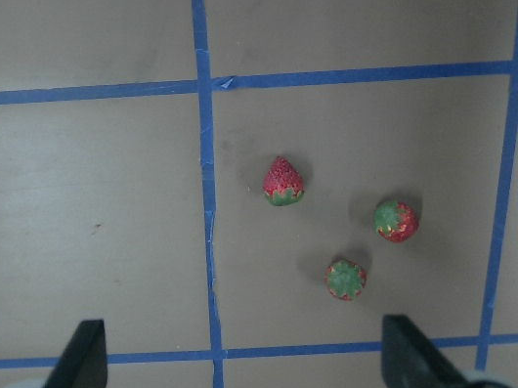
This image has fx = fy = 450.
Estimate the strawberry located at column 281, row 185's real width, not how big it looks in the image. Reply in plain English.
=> Approximately 0.031 meters.
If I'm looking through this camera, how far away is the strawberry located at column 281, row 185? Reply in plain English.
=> 0.335 meters from the camera.
